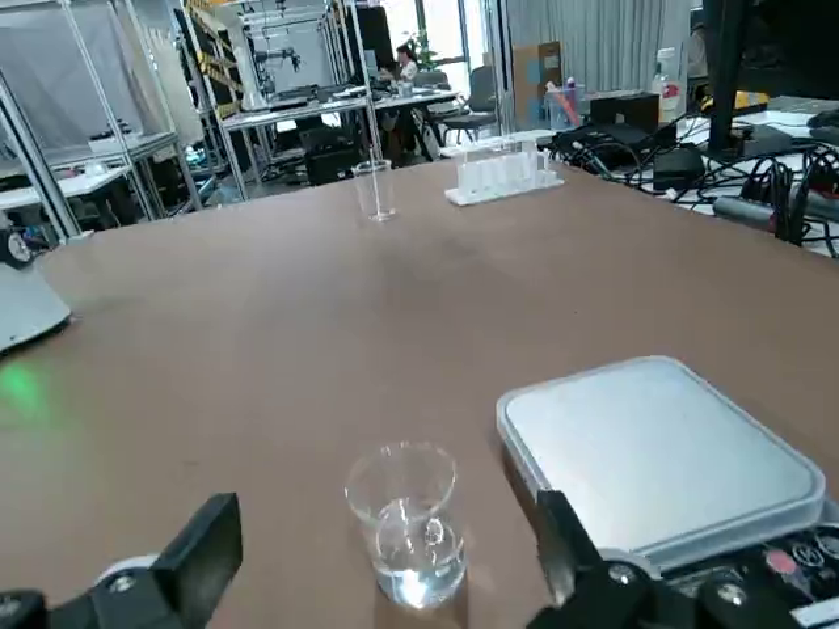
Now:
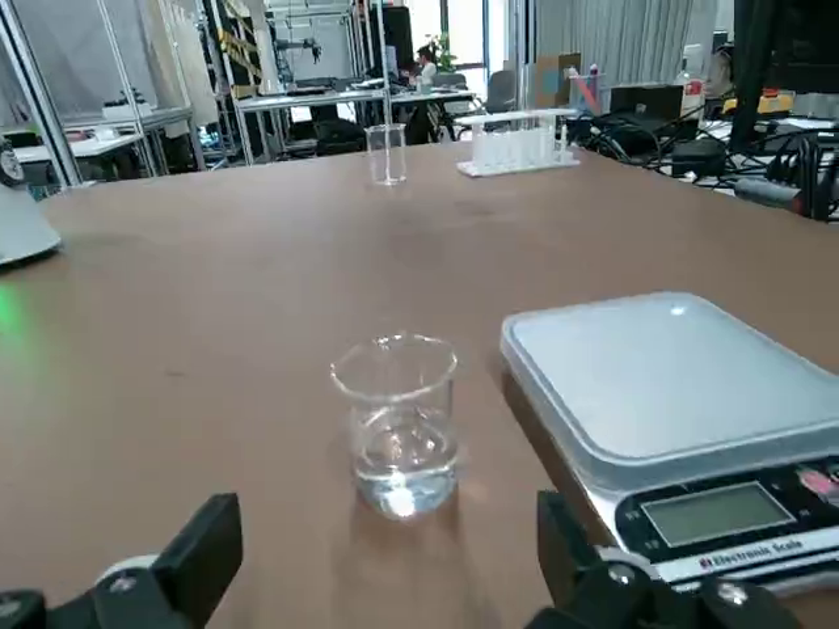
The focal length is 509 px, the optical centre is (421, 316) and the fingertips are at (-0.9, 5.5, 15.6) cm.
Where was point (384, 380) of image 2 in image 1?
[392, 488]
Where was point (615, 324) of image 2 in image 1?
[598, 398]
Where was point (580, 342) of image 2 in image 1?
[567, 421]
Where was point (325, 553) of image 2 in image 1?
out of view
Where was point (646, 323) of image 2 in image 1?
[627, 395]
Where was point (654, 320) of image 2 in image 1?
[635, 392]
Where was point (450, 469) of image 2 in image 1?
[458, 559]
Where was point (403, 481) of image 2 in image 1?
[417, 576]
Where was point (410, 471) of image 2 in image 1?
[423, 565]
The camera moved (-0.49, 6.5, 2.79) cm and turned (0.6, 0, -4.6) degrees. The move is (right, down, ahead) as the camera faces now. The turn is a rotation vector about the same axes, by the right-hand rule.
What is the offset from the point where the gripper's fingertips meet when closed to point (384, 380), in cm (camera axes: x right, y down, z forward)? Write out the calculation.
Same point in image 1: (392, 488)
Lens distortion: small
Corrected for the turn = (392, 488) rotated by (-0.6, 0, 4.6) degrees = (378, 491)
Shift in y = 491 - 380 = 111 px
Pixels from centre = 491 - 316 = 175 px
Depth = (focal length * move down - pixels from centre * move ahead) / shift = (509 * 6.5 - 175 * 2.79) / 111 = (3308.5 - 488.25) / 111 = 2820.25 / 111 = 25.4 cm
Right of the camera = (x - centre x) * depth / focal length = (384 - 421) * 25.4 / 509 = -1.8 cm
Down from the camera = (y - centre y) * depth / focal length = (380 - 316) * 25.4 / 509 = 3.2 cm
From the fingertips = (right, down, depth) - fingertips = (-1.8, 3.2, 25.4) - (-0.9, 5.5, 15.6) = (-0.9, -2.3, 9.8) cm
Would closing now pinch that exact spot? no
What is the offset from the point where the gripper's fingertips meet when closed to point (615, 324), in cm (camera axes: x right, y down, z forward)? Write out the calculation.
Same point in image 1: (598, 398)
Lens distortion: small
Corrected for the turn = (598, 398) rotated by (-0.6, 0, 4.6) degrees = (591, 417)
Shift in y = 417 - 324 = 93 px
Pixels from centre = 417 - 316 = 101 px
Depth = (focal length * move down - pixels from centre * move ahead) / shift = (509 * 6.5 - 101 * 2.79) / 93 = (3308.5 - 281.79) / 93 = 3026.71 / 93 = 32.5 cm
Right of the camera = (x - centre x) * depth / focal length = (615 - 421) * 32.5 / 509 = 12.4 cm
Down from the camera = (y - centre y) * depth / focal length = (324 - 316) * 32.5 / 509 = 0.5 cm
From the fingertips = (right, down, depth) - fingertips = (12.4, 0.5, 32.5) - (-0.9, 5.5, 15.6) = (13.3, -5.0, 16.9) cm
Would closing now pinch that exact spot? no
